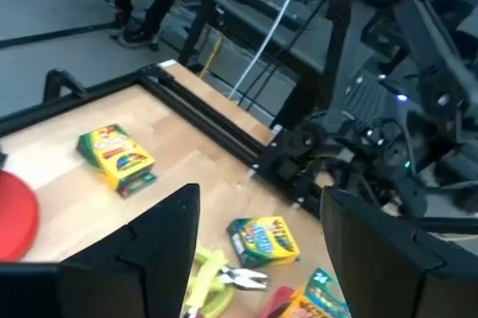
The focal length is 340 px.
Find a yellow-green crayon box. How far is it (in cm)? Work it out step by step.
Pixel: (264, 245)
Edges: (260, 217), (266, 264)
Span in the image = √((266 − 260)² + (264 − 217)²) = 47 px
Real span ≈ 7.7 cm
Depth = focal length × real span / span in the image = 340 × 7.7 / 47 = 55.7 cm
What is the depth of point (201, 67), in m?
2.889
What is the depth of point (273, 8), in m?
1.024
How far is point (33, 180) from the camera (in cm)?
44.9
